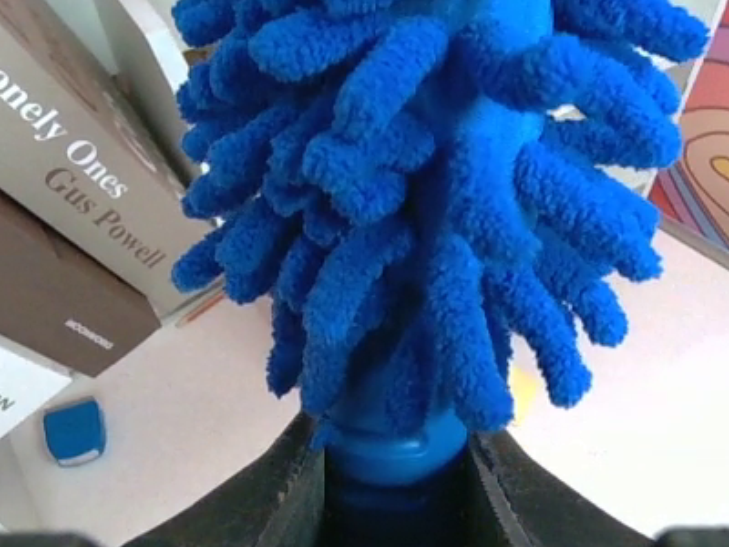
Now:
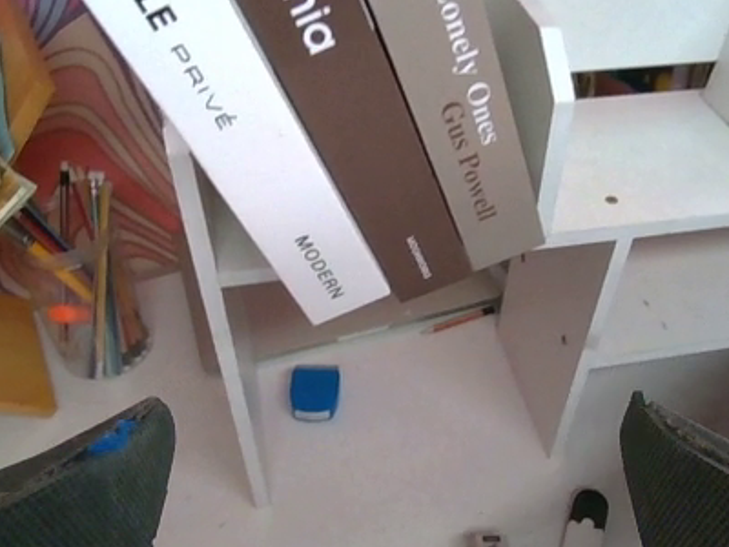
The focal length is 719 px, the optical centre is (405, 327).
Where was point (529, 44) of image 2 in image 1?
[140, 48]
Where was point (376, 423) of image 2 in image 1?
[152, 442]
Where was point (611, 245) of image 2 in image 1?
hidden
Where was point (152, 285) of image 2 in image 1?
out of view
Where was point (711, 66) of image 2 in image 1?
out of view
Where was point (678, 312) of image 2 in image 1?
hidden
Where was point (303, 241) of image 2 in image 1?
out of view
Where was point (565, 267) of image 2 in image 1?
hidden
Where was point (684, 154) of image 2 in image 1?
hidden
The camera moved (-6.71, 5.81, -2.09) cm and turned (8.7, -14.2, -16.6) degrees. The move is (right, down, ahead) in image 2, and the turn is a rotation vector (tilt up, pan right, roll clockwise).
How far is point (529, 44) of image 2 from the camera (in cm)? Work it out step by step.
Same point in image 1: (140, 48)
Lens distortion: small
With the camera's turn undone = (140, 48) rotated by (-8.7, 14.2, 16.6) degrees = (401, 143)
Shift in x = 401 − 529 = -128 px
Pixels from centre = 401 − 405 = -4 px
Depth = (focal length × move right − pixels from centre × move ahead) / shift = (719 × (-6.71) − (-4) × (-2.09)) / (-128) = (-4824.49 − 8.36) / (-128) = -4832.85 / (-128) = 37.8 cm
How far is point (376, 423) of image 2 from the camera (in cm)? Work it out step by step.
Same point in image 1: (152, 442)
Lens distortion: small
With the camera's turn undone = (152, 442) rotated by (-8.7, 14.2, 16.6) degrees = (297, 495)
Shift in x = 297 − 376 = -79 px
Pixels from centre = 297 − 405 = -108 px
Depth = (focal length × move right − pixels from centre × move ahead) / shift = (719 × (-6.71) − (-108) × (-2.09)) / (-79) = (-4824.49 − 225.72) / (-79) = -5050.21 / (-79) = 63.9 cm
